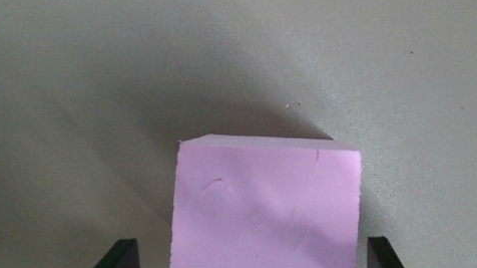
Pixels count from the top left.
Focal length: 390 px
Q: How far am I from the pink block, measured at the fingertips in cm? Format: JSON
A: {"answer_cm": 4.1}
